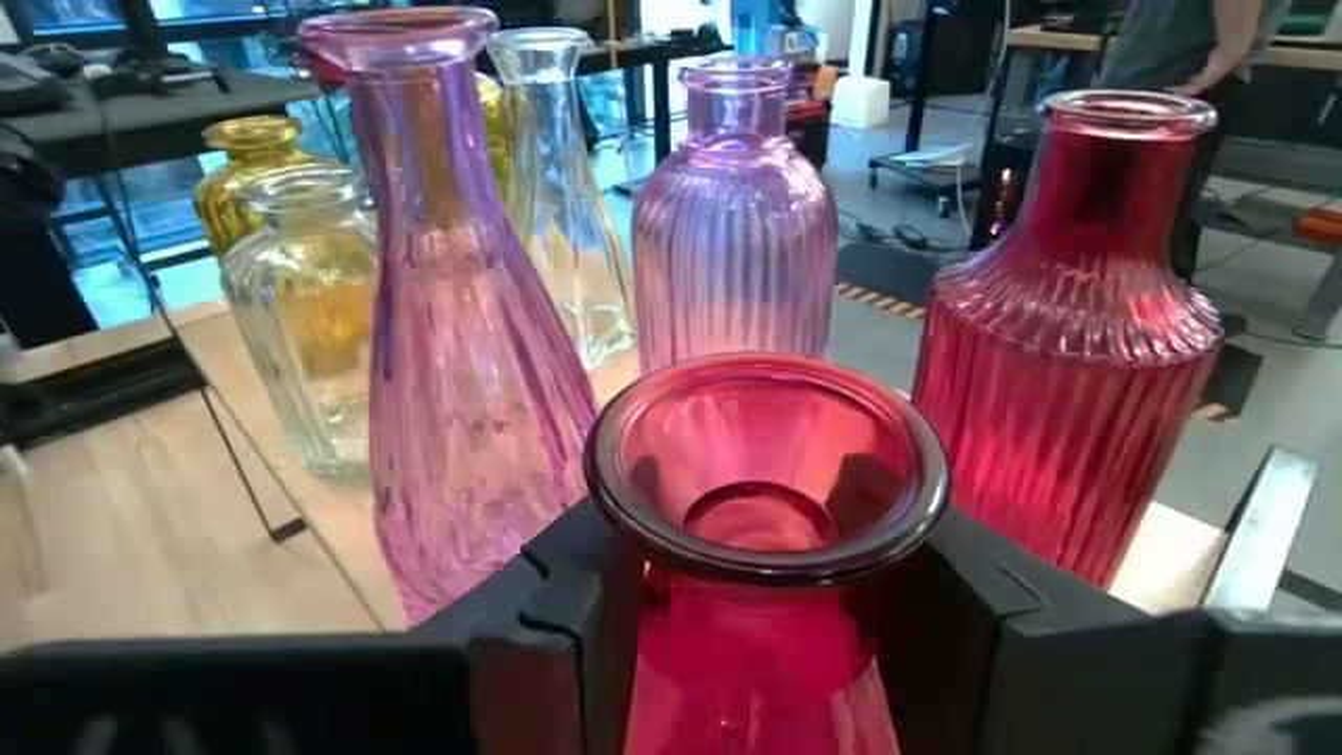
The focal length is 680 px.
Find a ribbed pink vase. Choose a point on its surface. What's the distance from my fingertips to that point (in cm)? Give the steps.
Where the fingertips would meet: pixel (750, 494), depth ≈ 10.9 cm
Ribbed pink vase: pixel (732, 240), depth ≈ 18.0 cm
Forward = object depth − fingertip depth = 18.0 − 10.9 = 7.1 cm
Right of the fingertips ≈ 0.2 cm
Down from the fingertips ≈ -5.5 cm
Straight-line distance = √(forward² + right² + down²) = √(7.1² + 0.2² + (-5.5)²) = 9.0 cm
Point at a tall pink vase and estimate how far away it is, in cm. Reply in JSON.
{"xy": [453, 359], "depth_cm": 14.6}
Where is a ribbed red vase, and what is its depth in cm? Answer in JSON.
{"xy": [1070, 344], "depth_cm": 13.2}
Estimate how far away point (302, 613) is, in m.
0.365
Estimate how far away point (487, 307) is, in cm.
14.5
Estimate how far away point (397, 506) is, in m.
0.163
